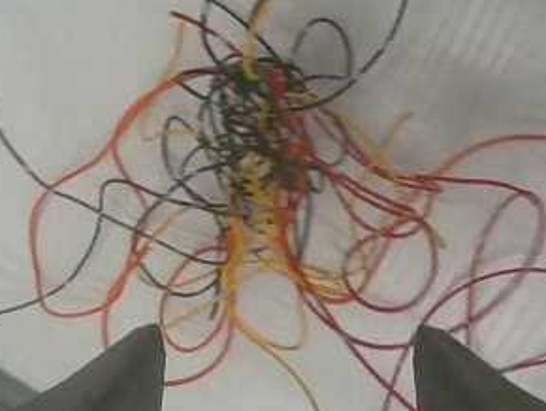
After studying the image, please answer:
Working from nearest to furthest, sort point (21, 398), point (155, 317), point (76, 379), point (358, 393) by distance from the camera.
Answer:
point (76, 379)
point (358, 393)
point (155, 317)
point (21, 398)

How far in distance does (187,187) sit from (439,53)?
11.0cm

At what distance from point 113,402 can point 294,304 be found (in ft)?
0.620

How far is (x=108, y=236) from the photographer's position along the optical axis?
1.036ft

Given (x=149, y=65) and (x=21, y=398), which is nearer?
(x=149, y=65)

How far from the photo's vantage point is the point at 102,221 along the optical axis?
315mm

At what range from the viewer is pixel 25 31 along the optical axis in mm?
309

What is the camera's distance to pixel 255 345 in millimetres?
302

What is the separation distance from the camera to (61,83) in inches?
12.13

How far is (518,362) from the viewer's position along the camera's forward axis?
0.263 meters

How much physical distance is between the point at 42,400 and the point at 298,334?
0.649 feet

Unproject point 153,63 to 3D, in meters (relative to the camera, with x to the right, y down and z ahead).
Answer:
(-0.046, -0.055, 0.291)

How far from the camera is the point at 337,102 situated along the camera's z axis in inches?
10.57

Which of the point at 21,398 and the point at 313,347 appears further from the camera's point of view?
the point at 21,398

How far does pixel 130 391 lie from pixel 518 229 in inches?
6.99

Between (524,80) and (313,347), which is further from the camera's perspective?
(313,347)

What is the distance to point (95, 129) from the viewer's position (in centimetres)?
30.7

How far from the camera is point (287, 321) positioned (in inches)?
11.58

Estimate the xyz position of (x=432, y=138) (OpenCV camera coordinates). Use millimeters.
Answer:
(56, -23, 259)

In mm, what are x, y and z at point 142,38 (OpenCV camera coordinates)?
(-51, -64, 291)

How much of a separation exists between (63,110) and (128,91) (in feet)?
0.108

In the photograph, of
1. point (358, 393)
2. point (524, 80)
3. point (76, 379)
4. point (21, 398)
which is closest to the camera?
point (76, 379)

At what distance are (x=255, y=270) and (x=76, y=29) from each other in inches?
4.71
